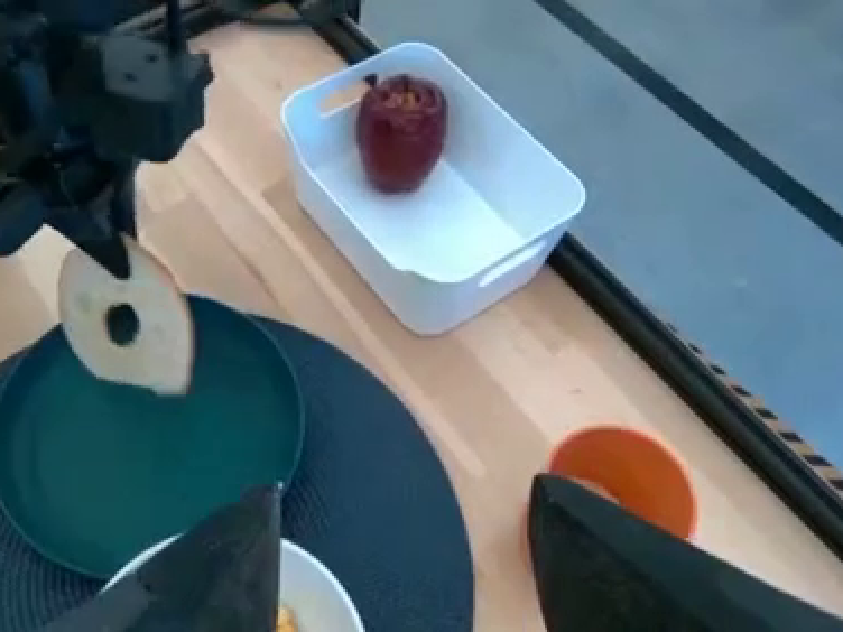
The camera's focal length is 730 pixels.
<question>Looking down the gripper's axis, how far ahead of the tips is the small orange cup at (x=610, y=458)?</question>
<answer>roughly 278 mm</answer>
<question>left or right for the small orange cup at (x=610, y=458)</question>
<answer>right</answer>
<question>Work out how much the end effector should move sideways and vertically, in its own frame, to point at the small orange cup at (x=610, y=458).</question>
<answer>150 mm right, 120 mm down</answer>
